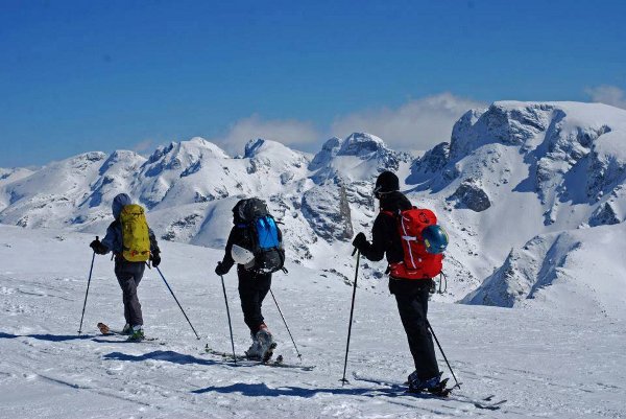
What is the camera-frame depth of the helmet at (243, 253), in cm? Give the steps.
Edges: (231, 256), (254, 256)
Actual size across the line of sight ≈ 32.7 cm
Apparent size = 254 - 231 = 23 px
Focal length ≈ 640 px
Distance from the camera = focal length × actual size / apparent size = 640 × 32.7 / 23 = 909.9 cm
